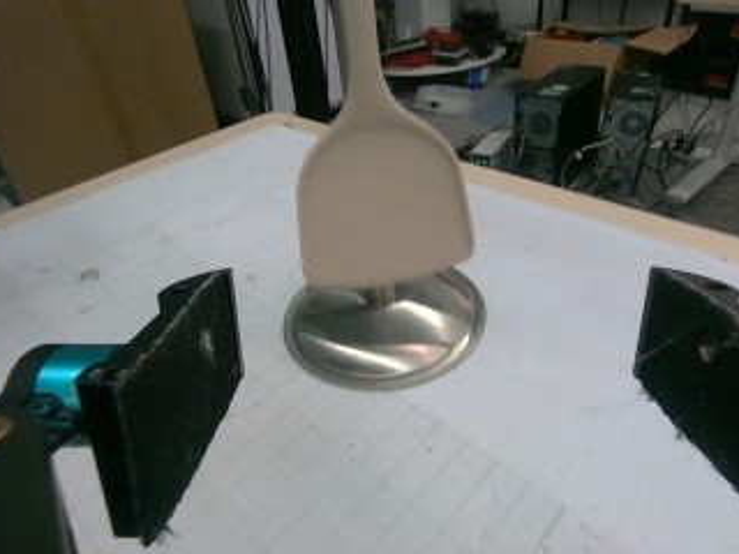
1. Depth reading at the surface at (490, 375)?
The estimated depth of the surface at (490, 375) from the camera is 315 mm.
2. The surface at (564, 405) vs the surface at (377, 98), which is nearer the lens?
Of the surface at (564, 405) and the surface at (377, 98), nearest the camera position is the surface at (377, 98).
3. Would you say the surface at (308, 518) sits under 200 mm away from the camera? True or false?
false
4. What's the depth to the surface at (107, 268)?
The depth of the surface at (107, 268) is 468 mm.
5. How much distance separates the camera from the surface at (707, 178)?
Looking through the camera, the surface at (707, 178) is about 1615 mm away.
